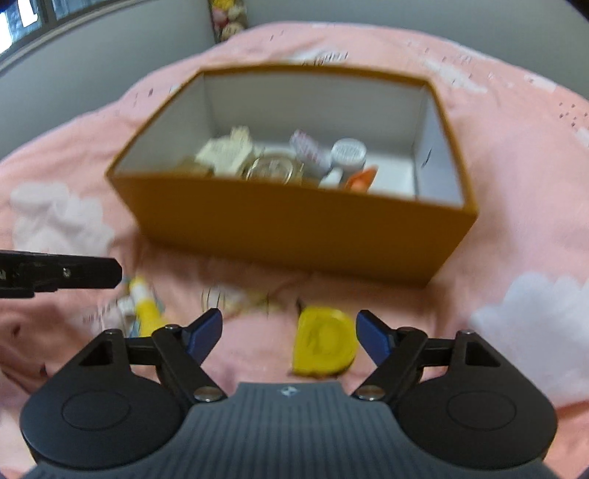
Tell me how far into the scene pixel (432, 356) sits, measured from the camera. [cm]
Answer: About 7.8 centimeters.
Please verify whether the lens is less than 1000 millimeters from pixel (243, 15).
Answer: No
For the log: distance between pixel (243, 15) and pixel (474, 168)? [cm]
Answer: Estimated: 216.5 centimeters.
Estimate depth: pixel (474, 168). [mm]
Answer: 210 millimeters.
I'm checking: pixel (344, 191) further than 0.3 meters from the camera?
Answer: No
